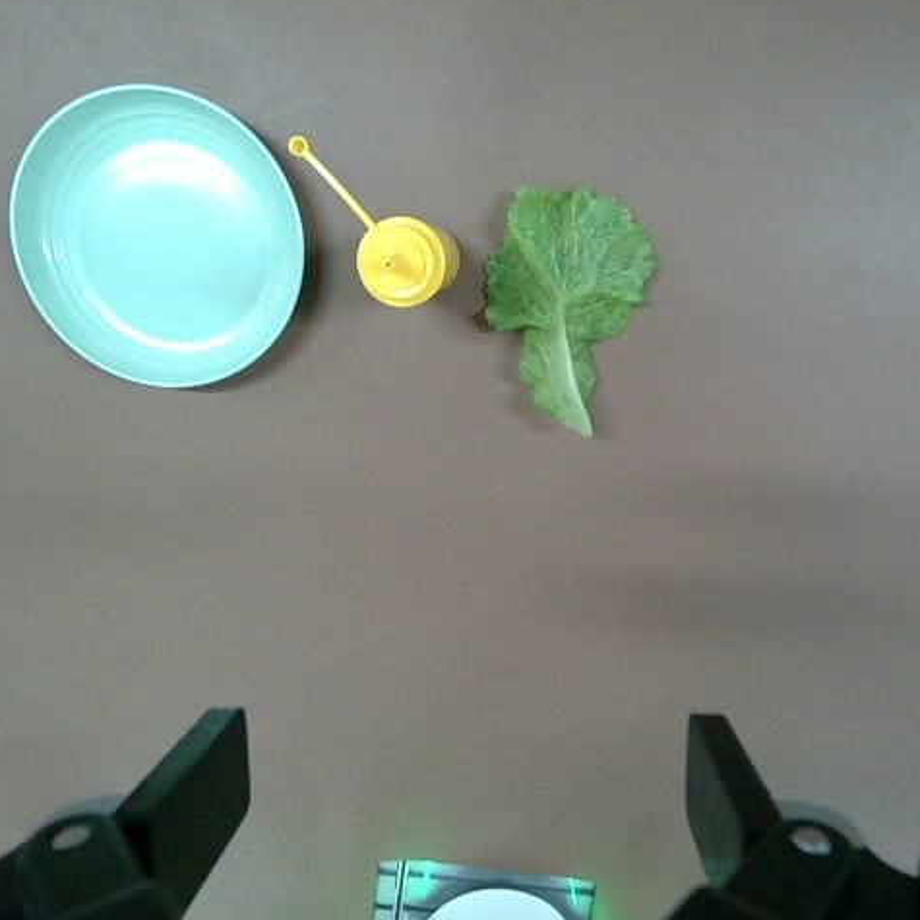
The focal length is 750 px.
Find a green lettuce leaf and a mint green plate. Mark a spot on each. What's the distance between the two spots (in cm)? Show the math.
Green lettuce leaf: pixel (566, 281), depth: about 52.1 cm
Mint green plate: pixel (157, 237), depth: about 52.6 cm
Gap in the image plane: about 29.0 cm
Depth gap = 52.6 - 52.1 = 0.5 cm
Straight-line distance = sqrt(gap in the image plane^2 + depth gap^2) = sqrt(29.0^2 + 0.5^2) = 29.0 cm
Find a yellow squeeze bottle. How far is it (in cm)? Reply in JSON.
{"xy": [407, 260], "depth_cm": 39.0}
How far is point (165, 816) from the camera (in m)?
0.116
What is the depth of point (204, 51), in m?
0.501
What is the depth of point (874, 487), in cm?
58.5
